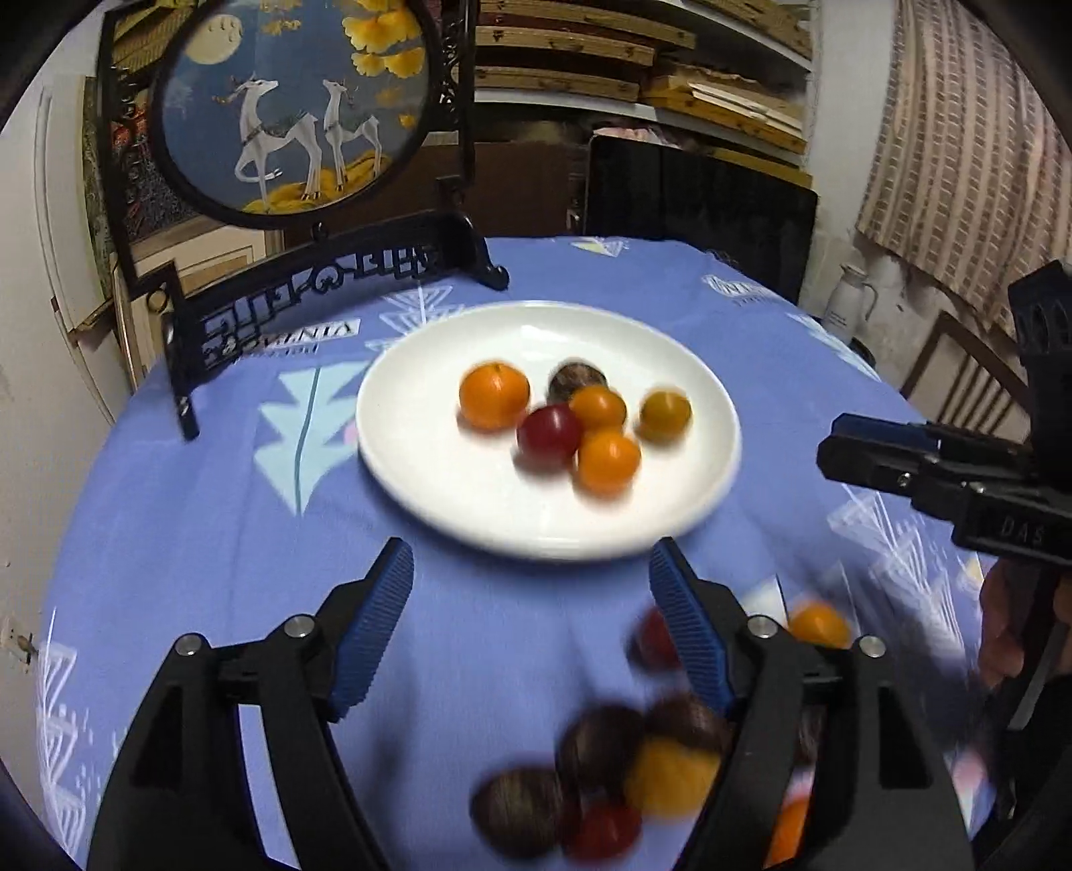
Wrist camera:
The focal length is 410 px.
Looking at the gripper camera image, is the small orange at pixel 493,394 wider than 6.2 centimeters?
=> No
where is the white oval plate at pixel 459,479 relative to the small orange at pixel 493,394 in camera left/right, up/down, forward/back terms? [centimeters] Count right and up and forward as positive.
=> -1.9, -5.2, -0.9
